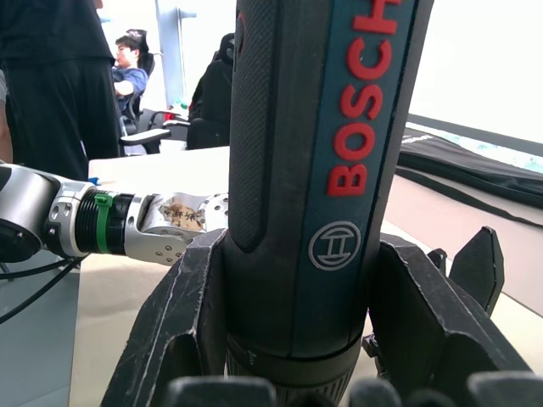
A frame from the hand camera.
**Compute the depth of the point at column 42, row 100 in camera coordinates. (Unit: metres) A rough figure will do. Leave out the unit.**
1.02

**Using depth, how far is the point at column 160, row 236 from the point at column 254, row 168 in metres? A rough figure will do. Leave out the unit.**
0.24

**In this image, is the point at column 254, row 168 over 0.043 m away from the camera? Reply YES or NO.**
YES

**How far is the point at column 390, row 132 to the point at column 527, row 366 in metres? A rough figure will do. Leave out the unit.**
0.04

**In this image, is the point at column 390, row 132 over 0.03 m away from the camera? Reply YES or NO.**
YES

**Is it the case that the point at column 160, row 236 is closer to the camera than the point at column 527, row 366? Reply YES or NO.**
NO

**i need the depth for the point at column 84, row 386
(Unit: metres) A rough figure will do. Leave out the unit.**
0.23

